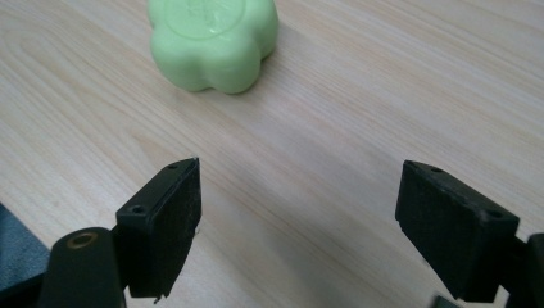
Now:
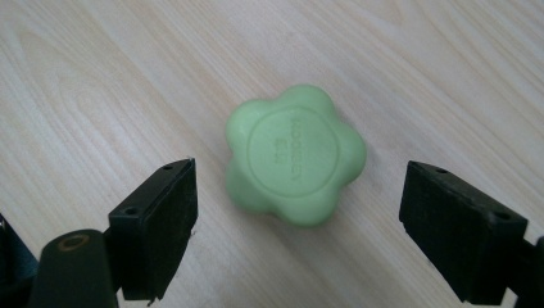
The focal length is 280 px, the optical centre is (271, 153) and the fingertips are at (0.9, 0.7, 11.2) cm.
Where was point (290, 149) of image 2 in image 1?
[201, 4]
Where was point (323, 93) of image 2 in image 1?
out of view
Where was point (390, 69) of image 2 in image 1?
out of view
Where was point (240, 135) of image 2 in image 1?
[157, 5]
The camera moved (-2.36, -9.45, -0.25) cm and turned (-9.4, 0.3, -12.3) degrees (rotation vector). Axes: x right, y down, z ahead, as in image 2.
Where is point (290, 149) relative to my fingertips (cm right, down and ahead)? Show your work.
Same point in image 1: (201, 4)
Lens distortion: small
Corrected for the turn = (201, 4) rotated by (9.4, -0.3, 12.3) degrees = (234, -75)
Disparity in y = -75 − 149 = -224 px
Pixels from centre = -75 − 153 = -228 px
Depth = (focal length × move down − pixels from centre × move ahead) ÷ disparity = (280 × (-9.45) − (-228) × (-0.25)) ÷ (-224) = (-2646 − 57) ÷ (-224) = -2703 ÷ (-224) = 12.1 cm
Right of the camera = (x − centre x) × depth ÷ focal length = (290 − 271) × 12.1 ÷ 280 = 0.8 cm
Down from the camera = (y − centre y) × depth ÷ focal length = (149 − 153) × 12.1 ÷ 280 = -0.2 cm
From the fingertips = (right, down, depth) − fingertips = (0.8, -0.2, 12.1) − (0.9, 0.7, 11.2) = (-0.1, -0.9, 0.9) cm
Between the fingers? maybe
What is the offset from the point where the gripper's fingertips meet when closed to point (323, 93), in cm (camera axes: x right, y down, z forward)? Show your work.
Same point in image 1: out of view, so can't triangulate
Depth by eye ≈ 12.8 cm
Right of the camera = (x − centre x) × depth ÷ focal length = (323 − 271) × 12.8 ÷ 280 = 2.4 cm
Down from the camera = (y − centre y) × depth ÷ focal length = (93 − 153) × 12.8 ÷ 280 = -2.7 cm
From the fingertips = (right, down, depth) − fingertips = (2.4, -2.7, 12.8) − (0.9, 0.7, 11.2) = (1.5, -3.4, 1.6) cm
Between the fingers? no
